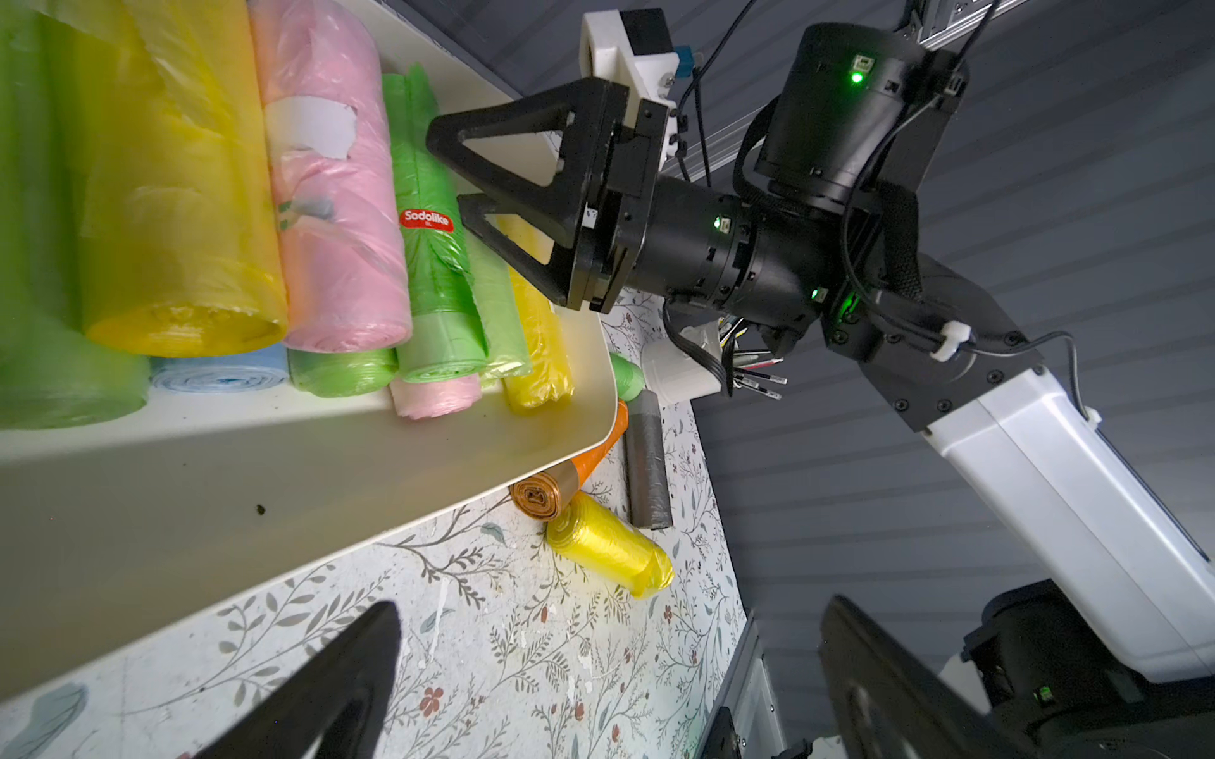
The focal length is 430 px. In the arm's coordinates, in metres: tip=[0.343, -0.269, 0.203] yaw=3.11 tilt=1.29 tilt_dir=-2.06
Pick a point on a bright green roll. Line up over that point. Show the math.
Bright green roll: at (435, 276)
Where the gripper would land: (245, 643)
Error right in the picture ≈ -0.010 m, after correcting for the viewing angle (in raw pixels, the point is right of the landing spot)
Error up in the picture ≈ 0.146 m
Picture right, in the arm's axes = (cos(yaw), sin(yaw)) = (cos(3.11), sin(3.11)) = (-1.000, 0.032)
Picture up, in the arm's axes = (-sin(yaw), cos(yaw)) = (-0.032, -1.000)
Move = error right × picture right + error up × picture up = -0.010 × (-1.000, 0.032) + 0.146 × (-0.032, -1.000) = (0.005, -0.146) m
Goal = tip + move = (0.343, -0.269) + (0.005, -0.146) = (0.348, -0.415) m
Distance to move = √(0.005² + (-0.146)²) = 0.146 m
Lined up before moving (within 0.02 m)? 0.146 ≥ 0.02, so no
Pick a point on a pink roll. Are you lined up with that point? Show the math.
Pink roll: at (328, 196)
Where the gripper would land: (245, 643)
Error right in the picture ≈ -0.063 m, after correcting for the viewing angle (in raw pixels, the point is right of the landing spot)
Error up in the picture ≈ 0.135 m
Picture right, in the arm's axes = (cos(yaw), sin(yaw)) = (cos(3.11), sin(3.11)) = (-1.000, 0.032)
Picture up, in the arm's axes = (-sin(yaw), cos(yaw)) = (-0.032, -1.000)
Move = error right × picture right + error up × picture up = -0.063 × (-1.000, 0.032) + 0.135 × (-0.032, -1.000) = (0.059, -0.137) m
Goal = tip + move = (0.343, -0.269) + (0.059, -0.137) = (0.402, -0.406) m
Distance to move = √(0.059² + (-0.137)²) = 0.149 m
Lined up (within 0.02 m)? 0.149 ≥ 0.02, so no
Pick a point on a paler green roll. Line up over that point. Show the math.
Paler green roll: at (502, 296)
Where the gripper would land: (245, 643)
Error right in the picture ≈ 0.055 m
Error up in the picture ≈ 0.196 m
Picture right, in the arm's axes = (cos(yaw), sin(yaw)) = (cos(3.11), sin(3.11)) = (-1.000, 0.032)
Picture up, in the arm's axes = (-sin(yaw), cos(yaw)) = (-0.032, -1.000)
Move = error right × picture right + error up × picture up = 0.055 × (-1.000, 0.032) + 0.196 × (-0.032, -1.000) = (-0.061, -0.194) m
Goal = tip + move = (0.343, -0.269) + (-0.061, -0.194) = (0.282, -0.463) m
Distance to move = √((-0.061)² + (-0.194)²) = 0.203 m
Lined up before moving (within 0.02 m)? 0.203 ≥ 0.02, so no
